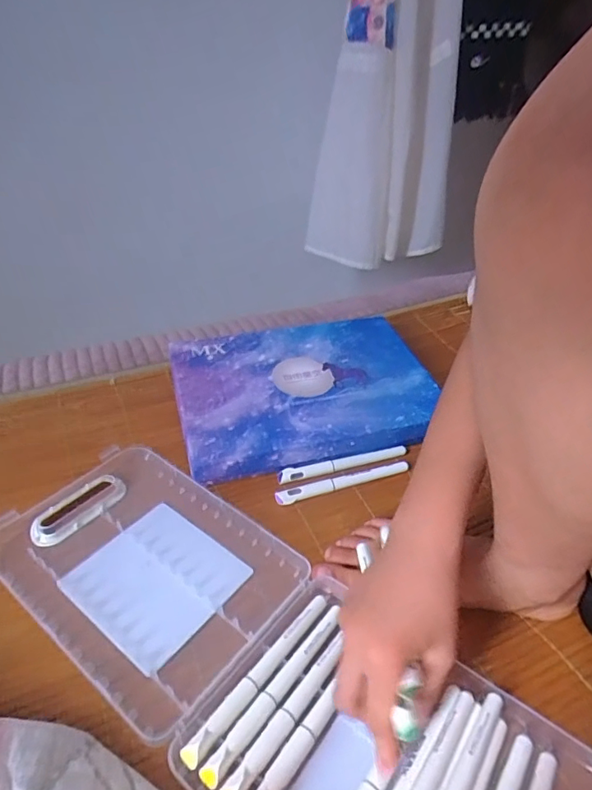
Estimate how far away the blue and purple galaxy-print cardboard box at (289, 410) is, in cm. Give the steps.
Edge pixels: (181, 431), (437, 382)
Physical size across the line of sight ≈ 27.5 cm
Apparent size = √((437 - 181)² + (431 - 382)²) = 261 px
Focal length ≈ 490 px
Distance = focal length × physical size / apparent size = 490 × 27.5 / 261 = 51.6 cm
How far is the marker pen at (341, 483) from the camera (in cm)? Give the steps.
Edge pixels: (275, 500), (407, 462)
Physical size across the line of sight ≈ 12.7 cm
Apparent size = √((407 - 275)² + (500 - 462)²) = 137 px
Distance = focal length × physical size / apparent size = 490 × 12.7 / 137 = 45.4 cm
